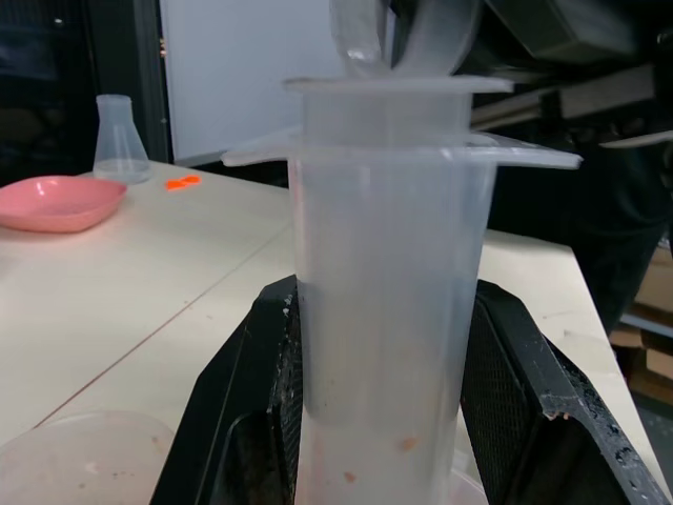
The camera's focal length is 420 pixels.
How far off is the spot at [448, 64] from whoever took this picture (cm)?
7.2 cm

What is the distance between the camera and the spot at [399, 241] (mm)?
70 mm

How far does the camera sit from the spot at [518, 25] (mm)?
68 mm

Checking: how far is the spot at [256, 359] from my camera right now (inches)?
2.7 in

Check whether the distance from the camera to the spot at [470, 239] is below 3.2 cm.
no

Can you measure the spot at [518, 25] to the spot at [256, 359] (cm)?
7.0 cm

